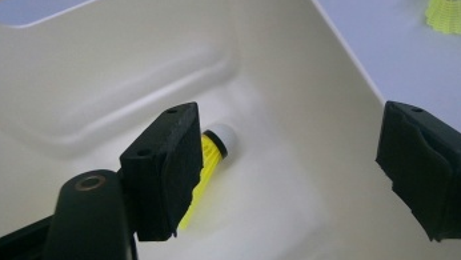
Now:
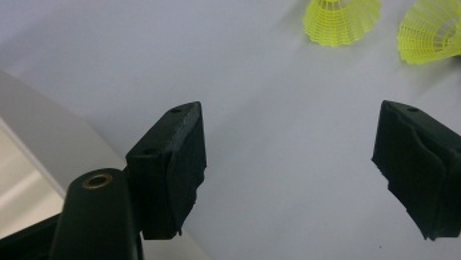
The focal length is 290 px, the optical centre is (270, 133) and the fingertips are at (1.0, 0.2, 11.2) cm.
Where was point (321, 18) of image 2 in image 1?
[439, 6]
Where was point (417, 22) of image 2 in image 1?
out of view
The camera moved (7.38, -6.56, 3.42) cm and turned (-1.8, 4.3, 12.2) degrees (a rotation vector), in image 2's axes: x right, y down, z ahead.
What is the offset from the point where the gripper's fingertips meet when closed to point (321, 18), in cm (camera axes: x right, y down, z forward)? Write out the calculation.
Match in image 1: (439, 6)
Lens distortion: small
With the camera's turn undone = (439, 6) rotated by (1.8, -4.3, -12.2) degrees = (383, -30)
Parallax in x = 383 - 321 = 62 px
Pixels from centre = 383 - 270 = 113 px
Depth = (focal length × move right - pixels from centre × move ahead) / parallax = (290 × 7.38 - 113 × 3.42) / 62 = (2140.2 - 386.46) / 62 = 1753.74 / 62 = 28.3 cm
Right of the camera = (x - centre x) × depth / focal length = (321 - 270) × 28.3 / 290 = 5.0 cm
Down from the camera = (y - centre y) × depth / focal length = (18 - 133) × 28.3 / 290 = -11.2 cm
From the fingertips = (right, down, depth) - fingertips = (5.0, -11.2, 28.3) - (1.0, 0.2, 11.2) = (4.0, -11.4, 17.1) cm
Would closing now pinch that exact spot? no
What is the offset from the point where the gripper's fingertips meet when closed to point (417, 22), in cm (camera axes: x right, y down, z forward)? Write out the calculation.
Match in image 1: out of view, so can't triangulate
Depth by eye ≈ 27.7 cm
Right of the camera ≈ 14.2 cm
Down from the camera ≈ -10.8 cm
From the fingertips = (right, down, depth) - fingertips = (14.2, -10.8, 27.7) - (1.0, 0.2, 11.2) = (13.2, -11.0, 16.5) cm
Would closing now pinch that exact spot? no
